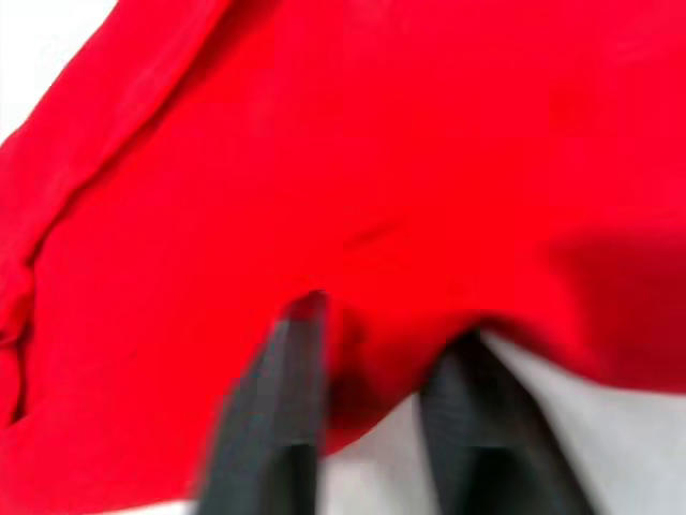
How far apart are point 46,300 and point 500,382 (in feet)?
0.675

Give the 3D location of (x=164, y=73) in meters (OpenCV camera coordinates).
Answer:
(-0.063, -0.065, 0.148)

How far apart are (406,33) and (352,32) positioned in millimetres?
17

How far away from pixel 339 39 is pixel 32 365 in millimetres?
198

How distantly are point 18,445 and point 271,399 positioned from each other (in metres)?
0.181

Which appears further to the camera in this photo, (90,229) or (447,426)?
(90,229)

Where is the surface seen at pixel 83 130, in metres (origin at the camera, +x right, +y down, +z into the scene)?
(-0.108, -0.052, 0.173)

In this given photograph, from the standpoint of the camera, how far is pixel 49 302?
0.628 feet

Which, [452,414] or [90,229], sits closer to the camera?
[452,414]

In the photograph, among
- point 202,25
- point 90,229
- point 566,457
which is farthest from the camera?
point 90,229

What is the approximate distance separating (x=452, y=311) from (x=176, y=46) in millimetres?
132

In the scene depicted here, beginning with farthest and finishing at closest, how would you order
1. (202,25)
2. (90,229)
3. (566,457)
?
(90,229)
(202,25)
(566,457)

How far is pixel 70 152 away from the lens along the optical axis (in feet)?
0.582

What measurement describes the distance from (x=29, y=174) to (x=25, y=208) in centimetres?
1.6

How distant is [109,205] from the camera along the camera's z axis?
173 mm

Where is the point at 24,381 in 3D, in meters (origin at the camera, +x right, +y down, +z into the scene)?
(-0.149, 0.059, 0.194)

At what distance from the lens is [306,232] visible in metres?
0.112

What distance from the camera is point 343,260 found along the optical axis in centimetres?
10.2

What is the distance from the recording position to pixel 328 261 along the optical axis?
0.105 m

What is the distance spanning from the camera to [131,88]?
16.0 cm

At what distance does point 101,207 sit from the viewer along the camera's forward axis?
6.90 inches

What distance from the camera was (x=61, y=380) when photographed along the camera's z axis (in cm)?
18.1

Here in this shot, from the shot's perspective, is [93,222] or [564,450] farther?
[93,222]
